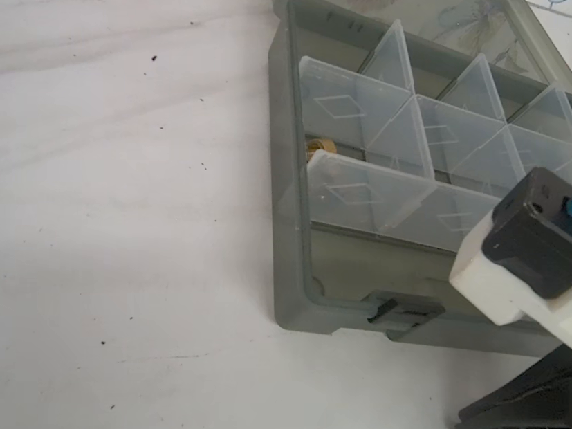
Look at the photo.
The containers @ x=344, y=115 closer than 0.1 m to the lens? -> No
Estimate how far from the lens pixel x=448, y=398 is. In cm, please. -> 25.7 cm
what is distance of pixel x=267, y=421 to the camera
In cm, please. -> 21.1 cm
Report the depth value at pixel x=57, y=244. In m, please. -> 0.209 m
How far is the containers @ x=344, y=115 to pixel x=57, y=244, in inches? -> 6.6 in
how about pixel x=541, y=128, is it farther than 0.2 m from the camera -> Yes
